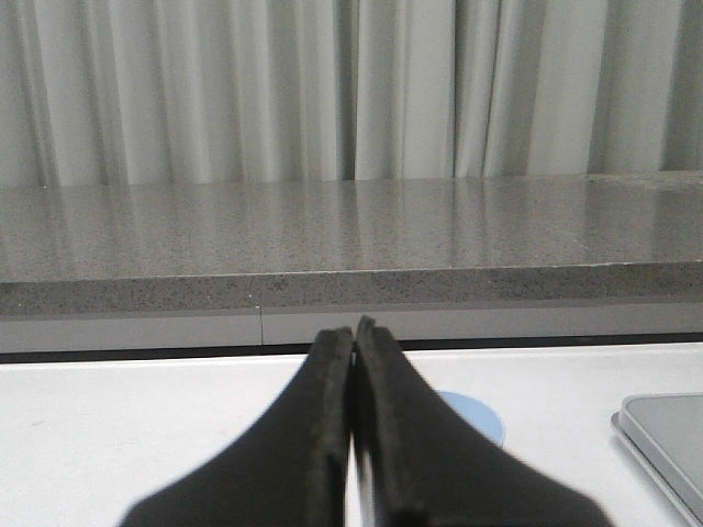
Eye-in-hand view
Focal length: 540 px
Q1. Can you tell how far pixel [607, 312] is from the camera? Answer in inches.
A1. 23.7 inches

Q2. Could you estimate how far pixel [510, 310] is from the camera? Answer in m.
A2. 0.599 metres

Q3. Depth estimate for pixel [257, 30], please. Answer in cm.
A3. 109.7 centimetres

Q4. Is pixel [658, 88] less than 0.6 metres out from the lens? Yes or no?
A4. no

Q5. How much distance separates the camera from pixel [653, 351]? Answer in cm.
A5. 58.7 centimetres

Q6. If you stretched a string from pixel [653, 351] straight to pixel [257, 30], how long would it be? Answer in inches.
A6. 35.8 inches

